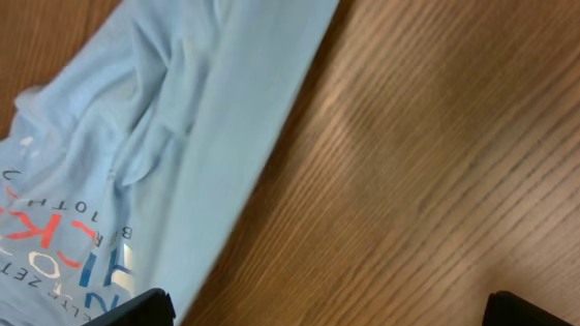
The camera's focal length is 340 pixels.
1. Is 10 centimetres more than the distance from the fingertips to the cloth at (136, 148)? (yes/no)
no
